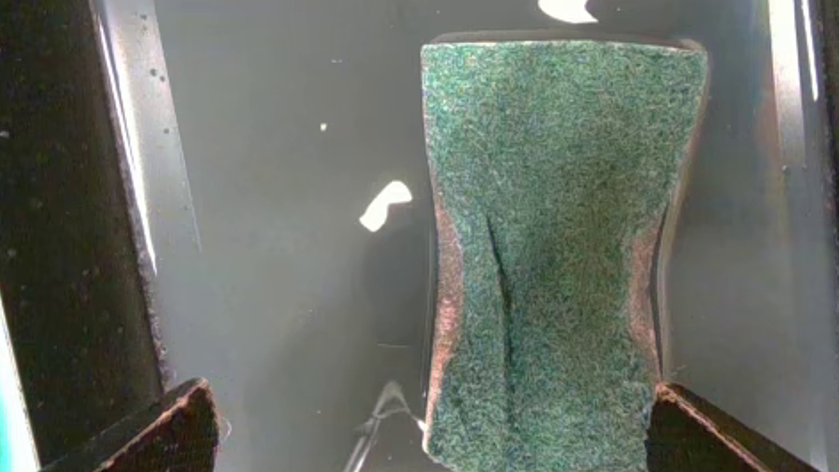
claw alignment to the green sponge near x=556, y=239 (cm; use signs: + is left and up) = [-2.5, +1.6]
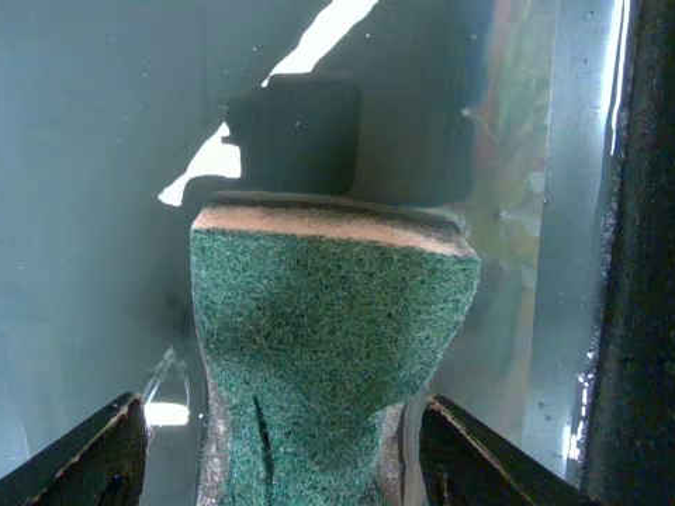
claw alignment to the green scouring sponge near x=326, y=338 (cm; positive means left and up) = [-0.9, +2.2]
